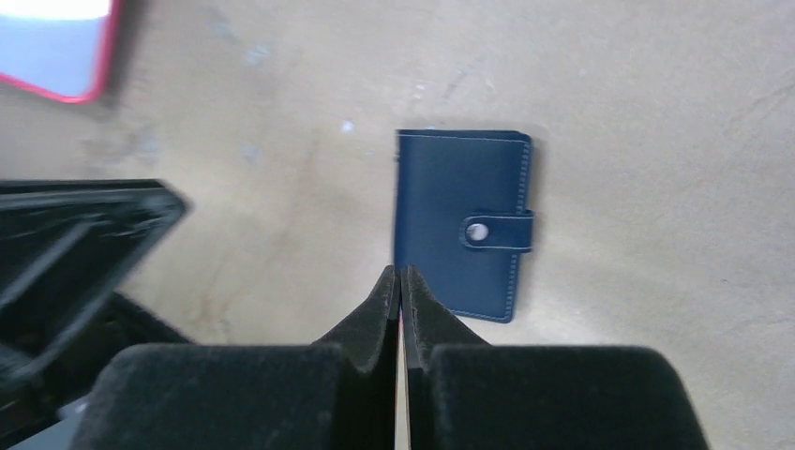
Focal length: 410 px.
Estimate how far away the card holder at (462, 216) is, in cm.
23.9
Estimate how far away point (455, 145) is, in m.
0.222
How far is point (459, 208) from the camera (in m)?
0.225
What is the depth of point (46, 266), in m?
0.148
